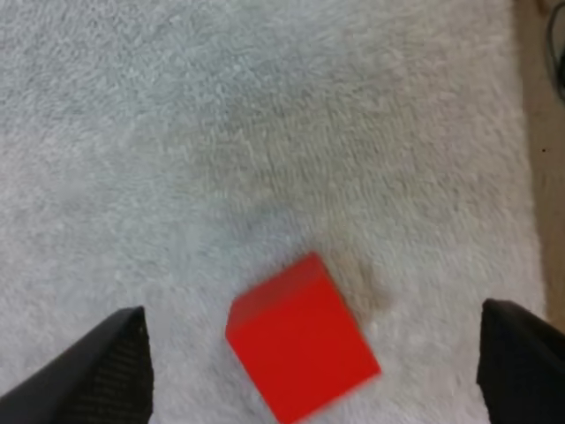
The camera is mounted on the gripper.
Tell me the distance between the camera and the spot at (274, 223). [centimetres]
21.0
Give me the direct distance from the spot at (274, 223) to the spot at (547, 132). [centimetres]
11.0
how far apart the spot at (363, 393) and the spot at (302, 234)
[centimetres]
7.2
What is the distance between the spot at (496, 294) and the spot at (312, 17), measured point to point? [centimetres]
13.0
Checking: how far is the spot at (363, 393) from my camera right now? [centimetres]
22.4
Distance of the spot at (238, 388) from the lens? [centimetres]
22.2
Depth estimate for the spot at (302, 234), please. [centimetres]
21.1
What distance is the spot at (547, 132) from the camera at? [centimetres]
20.8
